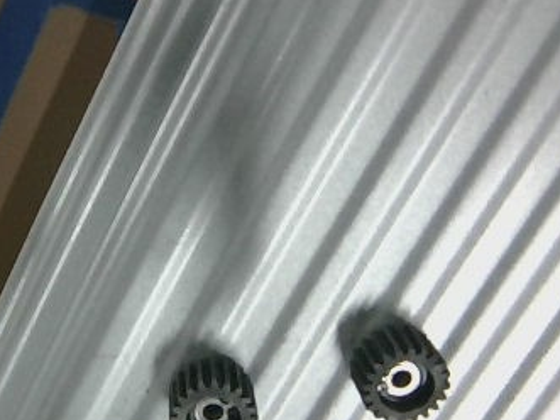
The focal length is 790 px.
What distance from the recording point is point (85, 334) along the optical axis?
0.624ft

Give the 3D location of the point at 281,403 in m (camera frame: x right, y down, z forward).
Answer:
(0.000, 0.049, 0.202)

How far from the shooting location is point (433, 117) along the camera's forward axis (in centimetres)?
18.4

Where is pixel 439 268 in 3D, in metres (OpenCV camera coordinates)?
(0.038, 0.014, 0.196)

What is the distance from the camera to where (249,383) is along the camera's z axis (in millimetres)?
195

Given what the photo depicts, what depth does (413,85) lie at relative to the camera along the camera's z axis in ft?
0.595

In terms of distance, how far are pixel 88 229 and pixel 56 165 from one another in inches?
0.67

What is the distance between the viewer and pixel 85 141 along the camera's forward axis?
176 millimetres

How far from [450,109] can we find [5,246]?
108 millimetres

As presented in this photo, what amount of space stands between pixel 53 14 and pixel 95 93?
2.0 cm

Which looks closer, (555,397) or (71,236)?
(71,236)

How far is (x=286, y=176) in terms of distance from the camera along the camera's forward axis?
0.605 ft

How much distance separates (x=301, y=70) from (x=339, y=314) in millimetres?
61

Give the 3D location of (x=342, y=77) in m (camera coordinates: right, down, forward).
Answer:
(0.014, -0.030, 0.179)

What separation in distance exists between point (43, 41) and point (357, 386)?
0.361 ft

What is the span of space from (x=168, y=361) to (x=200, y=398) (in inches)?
0.56

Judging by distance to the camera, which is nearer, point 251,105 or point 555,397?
point 251,105

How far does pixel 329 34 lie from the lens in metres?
0.176

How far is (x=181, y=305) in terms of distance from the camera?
19.1 cm

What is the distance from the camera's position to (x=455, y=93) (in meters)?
0.183

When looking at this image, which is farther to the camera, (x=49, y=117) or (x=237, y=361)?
(x=237, y=361)
